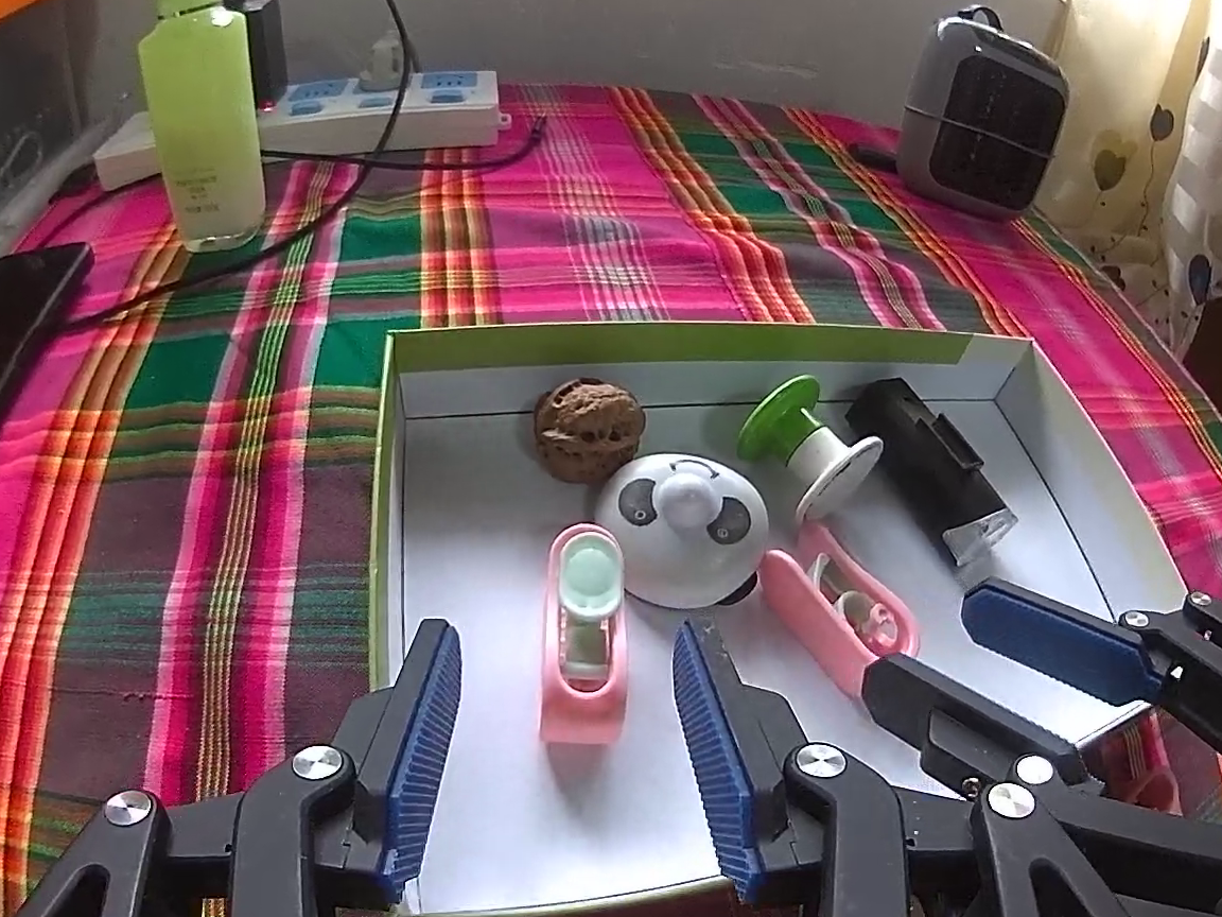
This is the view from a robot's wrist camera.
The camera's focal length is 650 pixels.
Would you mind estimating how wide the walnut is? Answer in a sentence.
The real width of the walnut is roughly 3.0 cm.
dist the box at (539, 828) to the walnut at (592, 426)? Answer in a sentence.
The straight-line distance between the box at (539, 828) and the walnut at (592, 426) is 10.1 cm.
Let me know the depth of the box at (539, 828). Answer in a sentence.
The box at (539, 828) is at a depth of 12.8 cm.
